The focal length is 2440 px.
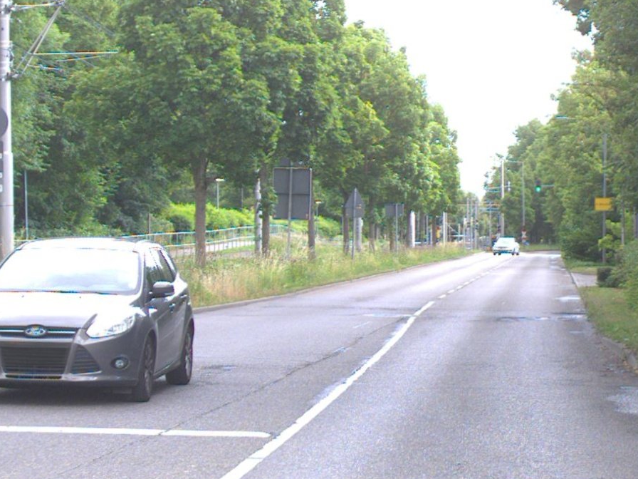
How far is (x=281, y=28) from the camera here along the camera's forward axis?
192ft

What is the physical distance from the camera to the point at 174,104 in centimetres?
5714

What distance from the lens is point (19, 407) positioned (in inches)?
859

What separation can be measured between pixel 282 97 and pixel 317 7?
1467 centimetres

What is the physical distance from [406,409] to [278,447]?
4.40 metres

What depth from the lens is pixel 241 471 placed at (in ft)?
53.0

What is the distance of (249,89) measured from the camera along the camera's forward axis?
56.7 m

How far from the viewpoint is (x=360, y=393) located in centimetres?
2433

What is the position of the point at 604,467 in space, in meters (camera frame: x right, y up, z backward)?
(1.96, -1.56, -16.76)

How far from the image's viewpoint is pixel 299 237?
75.6 metres

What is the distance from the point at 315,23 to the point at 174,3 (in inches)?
452

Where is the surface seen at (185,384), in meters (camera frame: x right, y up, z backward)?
(-1.35, -1.45, -24.54)

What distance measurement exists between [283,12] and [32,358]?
124 ft

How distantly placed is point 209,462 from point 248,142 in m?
40.7

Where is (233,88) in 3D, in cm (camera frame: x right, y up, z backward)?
(-197, 346, -5657)

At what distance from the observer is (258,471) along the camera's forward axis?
1615 centimetres

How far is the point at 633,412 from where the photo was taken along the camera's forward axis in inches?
877
